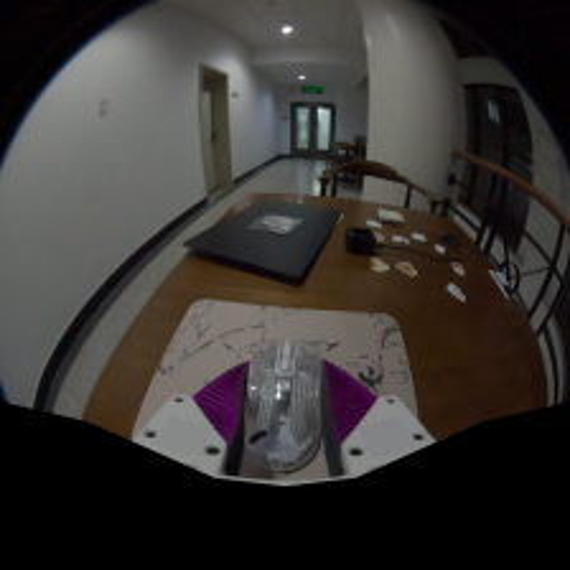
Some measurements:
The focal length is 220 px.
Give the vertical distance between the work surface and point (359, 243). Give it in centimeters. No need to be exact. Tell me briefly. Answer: Its height is 2 cm.
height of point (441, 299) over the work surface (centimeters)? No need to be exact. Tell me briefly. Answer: Its height is 0 cm.
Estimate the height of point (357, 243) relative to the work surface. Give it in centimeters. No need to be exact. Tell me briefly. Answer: Its height is 2 cm.
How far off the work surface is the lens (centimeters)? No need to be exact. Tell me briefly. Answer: It's 20 cm up.
